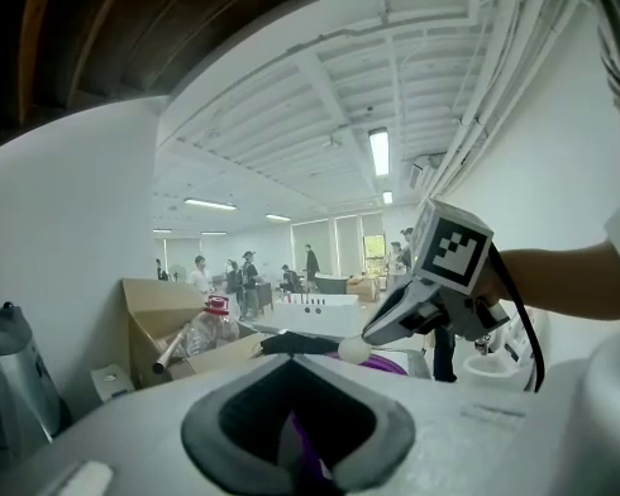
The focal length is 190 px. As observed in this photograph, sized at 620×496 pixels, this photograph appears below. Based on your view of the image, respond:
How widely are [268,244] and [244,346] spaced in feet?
13.085

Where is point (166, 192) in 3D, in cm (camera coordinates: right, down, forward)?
(-268.8, -109.7, 298.5)

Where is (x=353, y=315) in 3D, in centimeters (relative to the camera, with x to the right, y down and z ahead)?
(69.8, 105.3, 288.0)

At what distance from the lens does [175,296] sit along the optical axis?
3.503ft

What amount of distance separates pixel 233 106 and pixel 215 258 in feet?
12.985

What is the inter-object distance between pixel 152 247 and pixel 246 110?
4.943ft

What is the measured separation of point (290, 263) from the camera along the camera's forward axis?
4.512m

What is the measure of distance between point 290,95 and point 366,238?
3443 millimetres

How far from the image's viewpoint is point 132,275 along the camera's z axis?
889 mm

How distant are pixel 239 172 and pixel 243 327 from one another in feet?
7.925

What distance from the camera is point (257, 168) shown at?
9.402 feet

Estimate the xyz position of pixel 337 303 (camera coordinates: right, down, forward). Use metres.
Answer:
(0.463, 0.913, 3.108)

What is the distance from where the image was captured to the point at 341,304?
302.5 cm

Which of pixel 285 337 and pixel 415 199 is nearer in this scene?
pixel 285 337

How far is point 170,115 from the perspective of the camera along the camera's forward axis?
3.651 feet

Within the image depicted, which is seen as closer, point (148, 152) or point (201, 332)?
point (201, 332)

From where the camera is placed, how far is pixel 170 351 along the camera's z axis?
0.494 m

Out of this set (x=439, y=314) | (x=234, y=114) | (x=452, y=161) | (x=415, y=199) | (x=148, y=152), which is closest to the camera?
(x=439, y=314)

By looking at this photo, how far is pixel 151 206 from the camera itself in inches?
41.24

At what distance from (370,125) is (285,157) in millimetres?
1247

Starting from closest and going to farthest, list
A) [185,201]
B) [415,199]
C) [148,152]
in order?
1. [148,152]
2. [185,201]
3. [415,199]

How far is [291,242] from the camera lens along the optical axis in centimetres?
460.6

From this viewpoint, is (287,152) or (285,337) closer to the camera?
(285,337)
